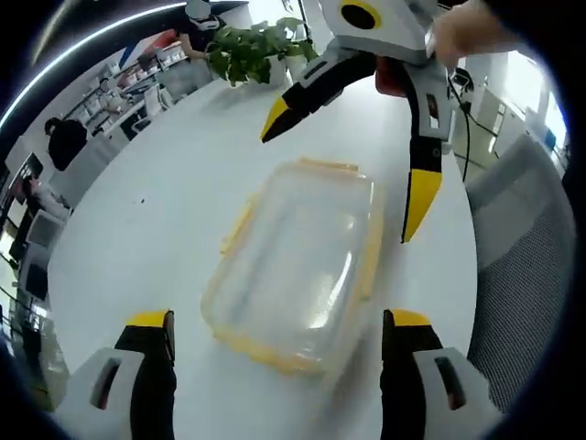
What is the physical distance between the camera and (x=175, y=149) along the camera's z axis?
0.432 meters

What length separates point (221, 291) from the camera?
20.2 centimetres

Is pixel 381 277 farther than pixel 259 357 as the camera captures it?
Yes

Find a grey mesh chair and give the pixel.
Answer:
[522,239]

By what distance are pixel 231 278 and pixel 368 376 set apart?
18.2cm

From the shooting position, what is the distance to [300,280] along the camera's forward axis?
0.646ft

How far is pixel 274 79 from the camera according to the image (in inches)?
21.53

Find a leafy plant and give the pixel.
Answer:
(252, 46)

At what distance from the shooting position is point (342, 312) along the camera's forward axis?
170mm

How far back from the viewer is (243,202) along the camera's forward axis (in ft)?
0.892

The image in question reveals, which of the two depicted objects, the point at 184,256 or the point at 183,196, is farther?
the point at 183,196

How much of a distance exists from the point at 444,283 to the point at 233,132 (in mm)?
484

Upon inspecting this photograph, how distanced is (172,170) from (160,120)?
63.8cm

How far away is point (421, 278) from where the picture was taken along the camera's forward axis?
0.171 meters

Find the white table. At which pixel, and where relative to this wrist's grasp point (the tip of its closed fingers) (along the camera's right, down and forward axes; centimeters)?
(174,192), offset (-21.5, -10.7, 19.6)

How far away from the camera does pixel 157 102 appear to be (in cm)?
187.1

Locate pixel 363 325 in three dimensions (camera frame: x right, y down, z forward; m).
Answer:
(0.073, 0.100, 0.159)

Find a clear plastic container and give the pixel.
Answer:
(302, 261)

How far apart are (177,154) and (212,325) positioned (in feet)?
1.373

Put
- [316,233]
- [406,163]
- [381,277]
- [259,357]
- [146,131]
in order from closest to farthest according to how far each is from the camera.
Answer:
1. [259,357]
2. [381,277]
3. [316,233]
4. [406,163]
5. [146,131]

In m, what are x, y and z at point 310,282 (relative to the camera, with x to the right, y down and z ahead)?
(0.023, 0.062, 0.193)
